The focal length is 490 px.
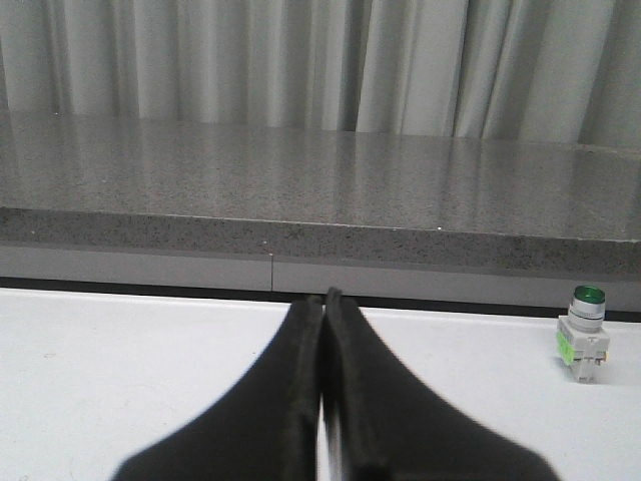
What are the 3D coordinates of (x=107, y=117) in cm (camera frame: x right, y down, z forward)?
(-47.7, -22.4, 110.5)

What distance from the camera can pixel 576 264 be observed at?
516mm

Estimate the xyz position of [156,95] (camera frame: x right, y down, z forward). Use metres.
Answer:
(-0.370, -0.275, 1.110)

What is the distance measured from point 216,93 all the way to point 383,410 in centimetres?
109.0

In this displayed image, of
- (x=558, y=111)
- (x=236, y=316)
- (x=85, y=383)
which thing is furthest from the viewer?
(x=558, y=111)

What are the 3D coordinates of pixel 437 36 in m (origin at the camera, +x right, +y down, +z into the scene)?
(0.243, -0.381, 1.035)

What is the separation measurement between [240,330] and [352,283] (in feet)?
0.44

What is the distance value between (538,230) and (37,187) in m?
0.57

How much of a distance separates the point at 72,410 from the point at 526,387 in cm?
37.1

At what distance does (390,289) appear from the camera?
21.68 inches

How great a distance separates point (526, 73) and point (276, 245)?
0.85 m

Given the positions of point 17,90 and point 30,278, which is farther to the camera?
point 17,90

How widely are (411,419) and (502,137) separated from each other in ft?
3.80

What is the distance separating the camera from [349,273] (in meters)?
0.54

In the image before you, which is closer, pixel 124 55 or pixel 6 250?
pixel 6 250

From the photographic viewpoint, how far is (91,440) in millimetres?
351

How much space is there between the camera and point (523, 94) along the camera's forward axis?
112.7 cm

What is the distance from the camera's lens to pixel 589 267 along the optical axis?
516 mm

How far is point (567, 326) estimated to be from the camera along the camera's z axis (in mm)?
440

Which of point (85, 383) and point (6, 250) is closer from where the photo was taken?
point (85, 383)

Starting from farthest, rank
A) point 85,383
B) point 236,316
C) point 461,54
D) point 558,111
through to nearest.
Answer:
point 558,111 > point 461,54 > point 236,316 > point 85,383

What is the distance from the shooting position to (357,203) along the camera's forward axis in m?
0.58

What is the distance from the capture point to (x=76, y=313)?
510mm
